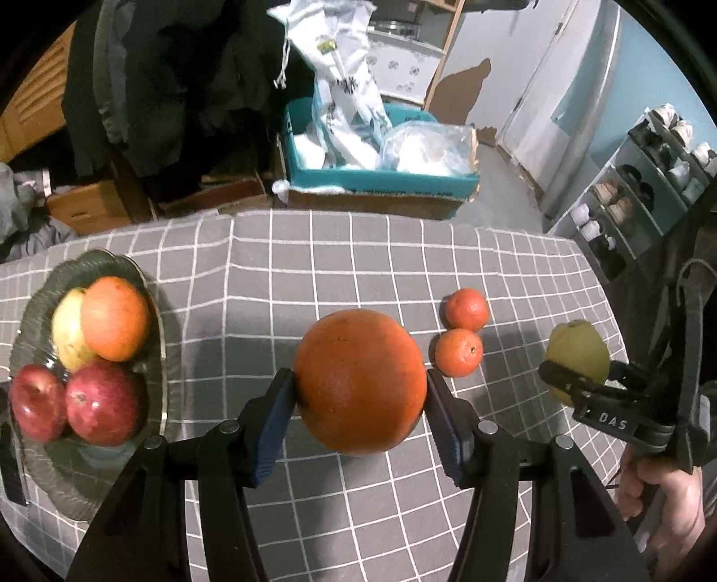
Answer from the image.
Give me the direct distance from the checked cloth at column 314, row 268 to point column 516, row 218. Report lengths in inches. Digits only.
48.1
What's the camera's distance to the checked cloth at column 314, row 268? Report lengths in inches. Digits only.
10.2
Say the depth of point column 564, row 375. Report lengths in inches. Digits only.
6.4
